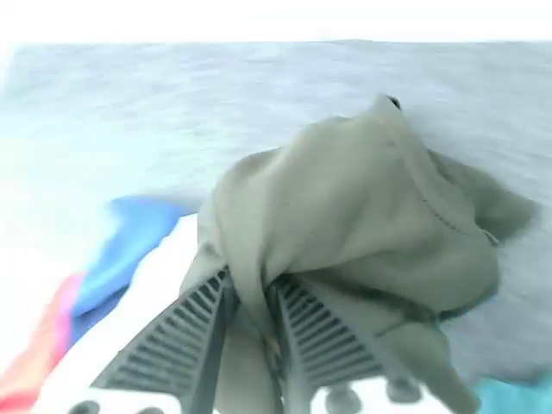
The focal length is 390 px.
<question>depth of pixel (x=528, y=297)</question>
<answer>About 0.274 m from the camera.</answer>
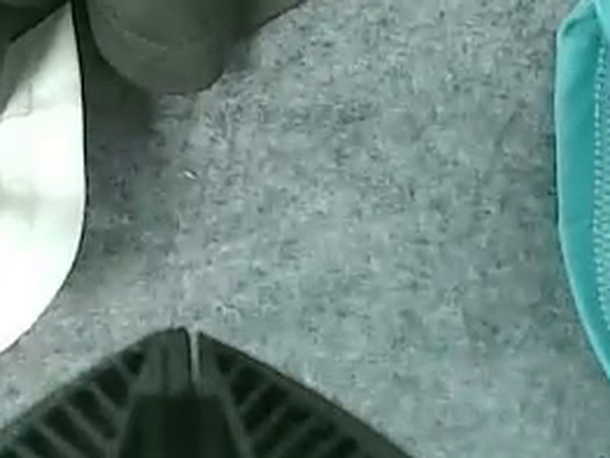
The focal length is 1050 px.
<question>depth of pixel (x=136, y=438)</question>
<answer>About 0.116 m from the camera.</answer>
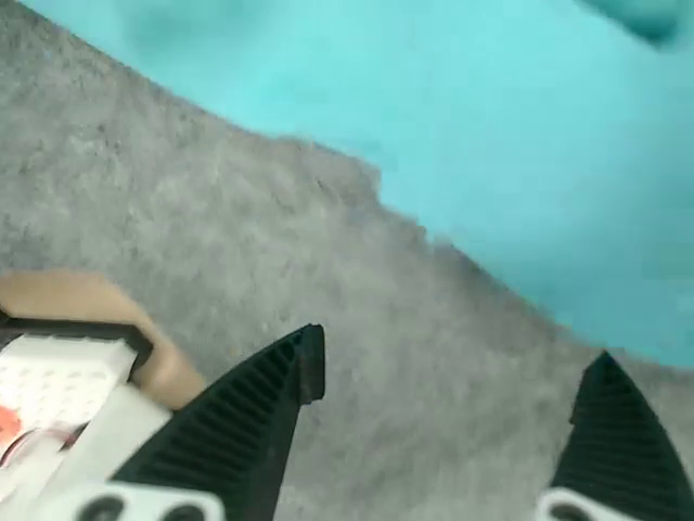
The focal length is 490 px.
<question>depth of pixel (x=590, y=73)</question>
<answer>About 0.134 m from the camera.</answer>
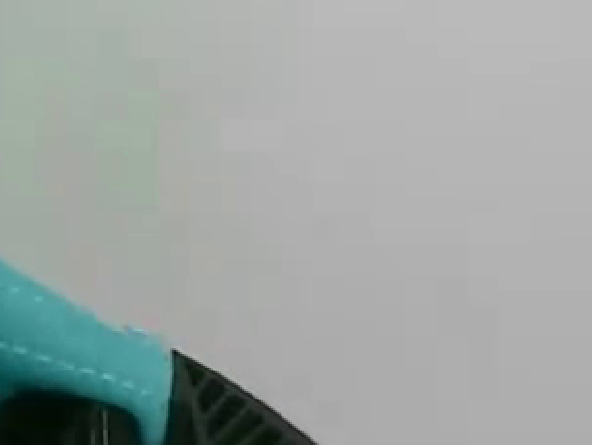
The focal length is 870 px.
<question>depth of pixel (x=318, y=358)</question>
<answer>About 0.351 m from the camera.</answer>
